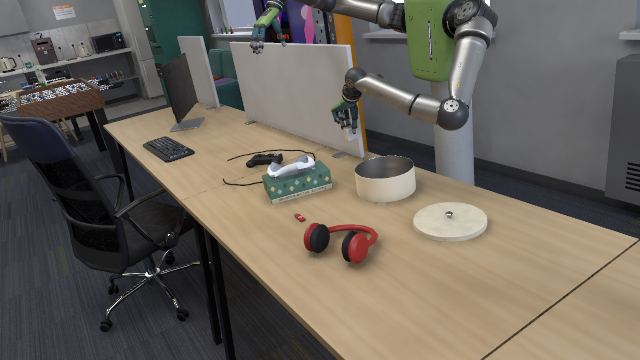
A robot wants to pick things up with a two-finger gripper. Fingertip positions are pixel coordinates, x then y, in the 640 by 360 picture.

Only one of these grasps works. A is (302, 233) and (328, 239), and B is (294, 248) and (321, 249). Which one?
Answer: A

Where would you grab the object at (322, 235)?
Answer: [[300, 237], [332, 233]]

